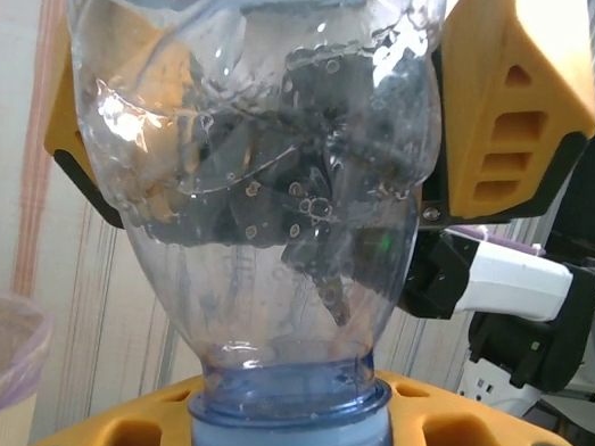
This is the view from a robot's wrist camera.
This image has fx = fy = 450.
- point (520, 174) observed depth (cm): 10.6
- point (120, 328) z distance from camera (cm): 68.0
- estimated depth of point (411, 295) (cm): 26.1
- point (556, 22) depth (from camera) (cm): 8.4
- point (482, 419) depth estimate (cm): 6.8
- camera-to-point (341, 245) distance (cm): 6.7
